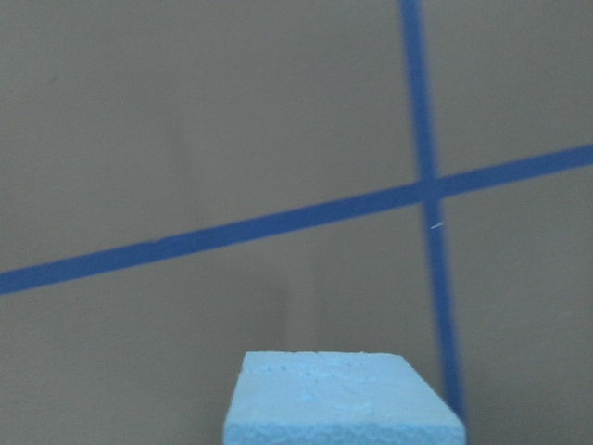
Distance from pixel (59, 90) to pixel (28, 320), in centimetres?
roughly 10.2 cm
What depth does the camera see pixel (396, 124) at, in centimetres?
20.1 cm, roughly.
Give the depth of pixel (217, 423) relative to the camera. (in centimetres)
It's about 20.0 cm away.
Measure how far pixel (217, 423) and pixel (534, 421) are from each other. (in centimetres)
roughly 15.9 cm
